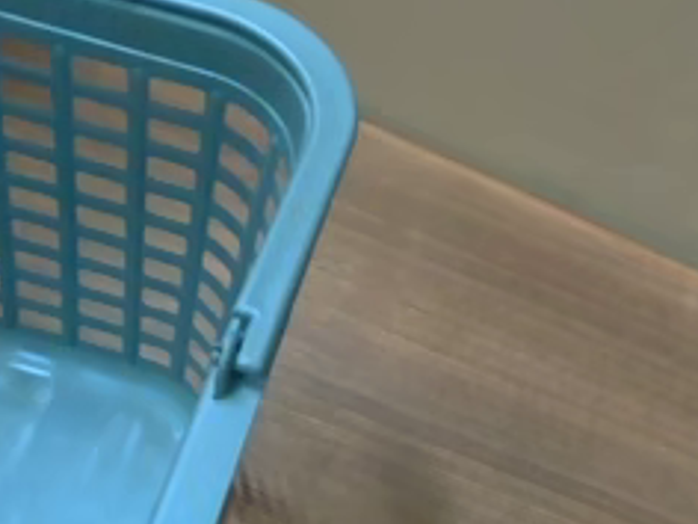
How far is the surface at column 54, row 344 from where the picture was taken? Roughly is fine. The surface at column 54, row 344 sits about 56 cm away.
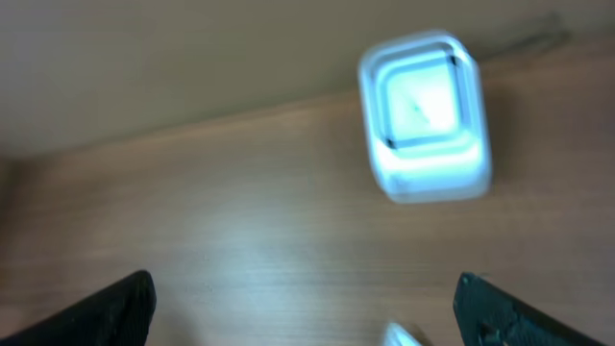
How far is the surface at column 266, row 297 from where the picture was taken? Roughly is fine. The surface at column 266, row 297 sits about 34 cm away.
